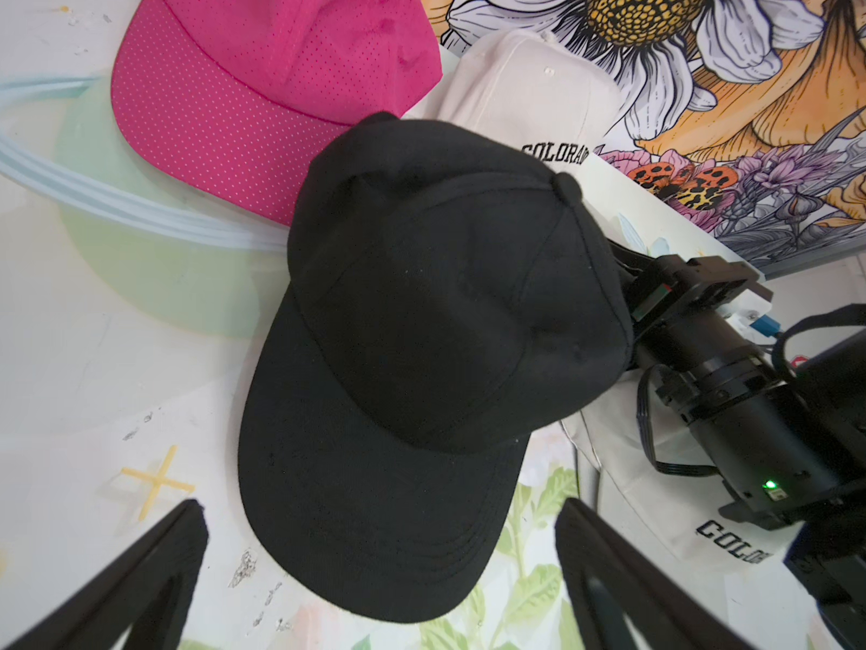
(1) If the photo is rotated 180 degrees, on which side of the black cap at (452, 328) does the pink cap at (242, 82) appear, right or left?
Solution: right
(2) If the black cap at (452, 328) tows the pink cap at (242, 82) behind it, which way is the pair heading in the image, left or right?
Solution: right
